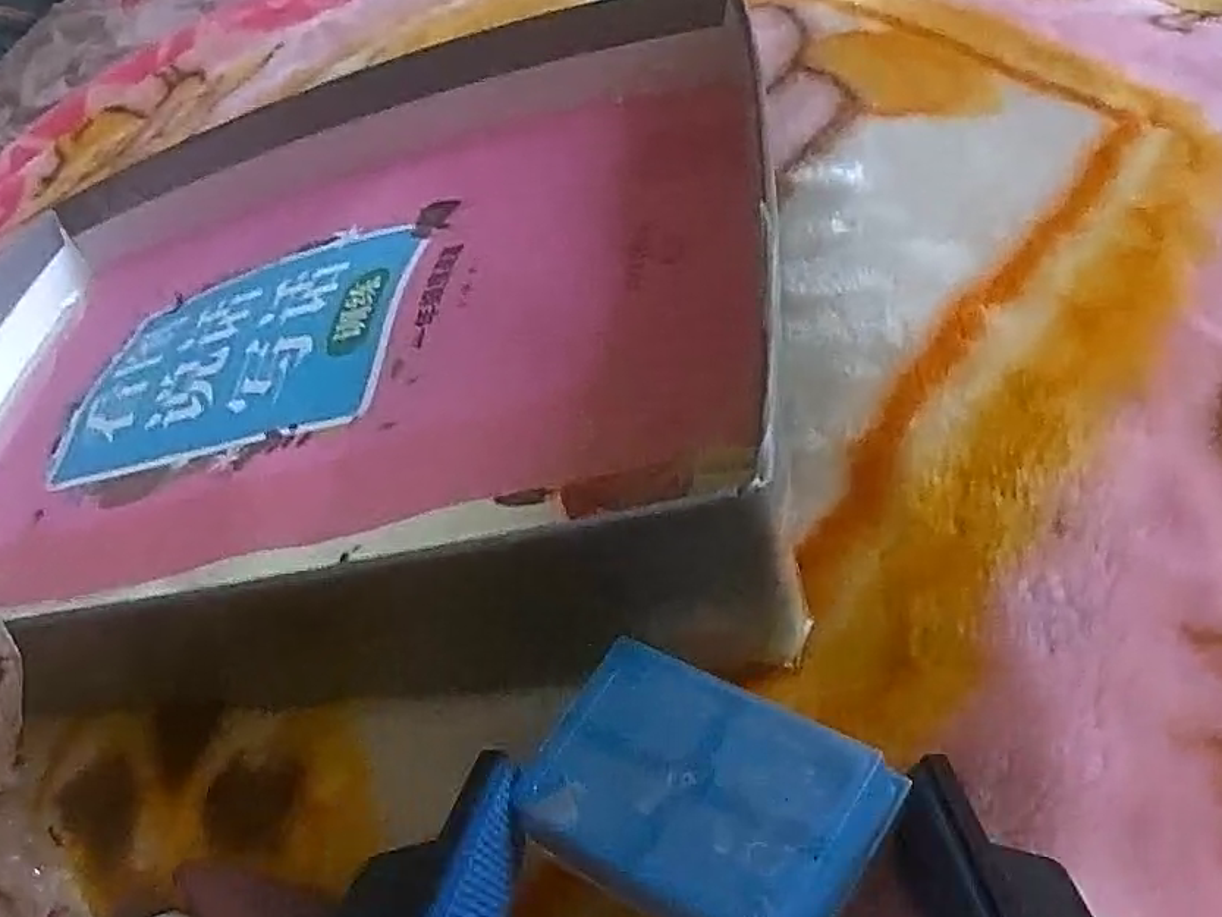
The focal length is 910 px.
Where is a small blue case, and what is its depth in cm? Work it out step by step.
Location: (716, 810)
Endpoints: (641, 910), (765, 702)
Size in pixels = √((765 − 641)² + (910 − 702)²) = 242 px
Real size ≈ 3.0 cm
Distance from the camera = focal length × real size / size in pixels = 910 × 3.0 / 242 = 11.3 cm
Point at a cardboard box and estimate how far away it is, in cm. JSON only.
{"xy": [398, 386], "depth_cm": 20.0}
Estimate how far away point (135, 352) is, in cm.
24.7
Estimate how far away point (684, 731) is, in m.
0.11
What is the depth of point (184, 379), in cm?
22.6
